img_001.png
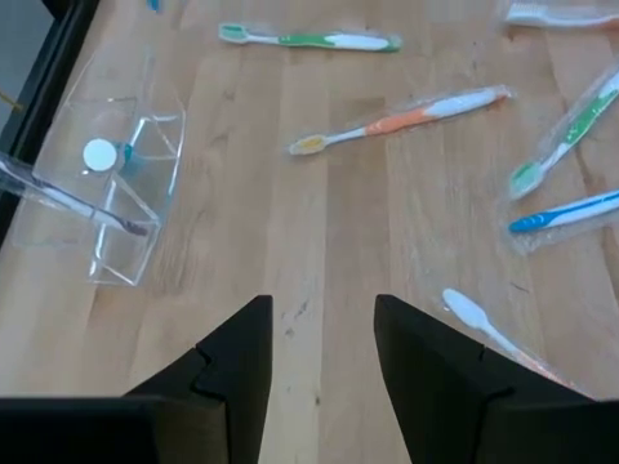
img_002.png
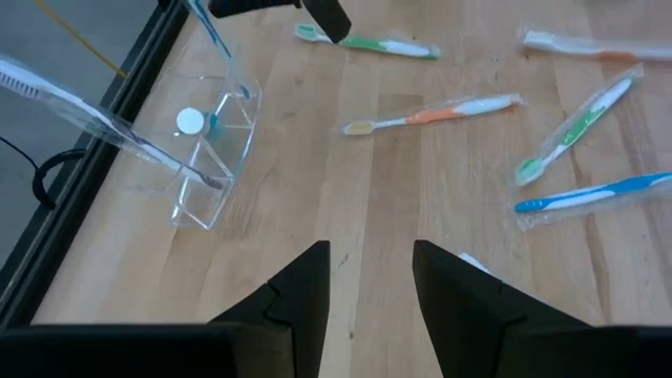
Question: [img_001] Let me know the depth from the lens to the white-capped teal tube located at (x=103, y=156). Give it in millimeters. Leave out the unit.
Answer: 283

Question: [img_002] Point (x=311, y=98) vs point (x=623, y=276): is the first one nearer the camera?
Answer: No.

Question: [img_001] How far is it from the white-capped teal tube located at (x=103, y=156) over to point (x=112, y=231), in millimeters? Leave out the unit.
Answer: 92

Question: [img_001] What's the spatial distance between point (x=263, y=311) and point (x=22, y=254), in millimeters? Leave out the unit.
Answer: 359

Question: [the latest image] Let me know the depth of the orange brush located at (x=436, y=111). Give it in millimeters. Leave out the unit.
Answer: 355

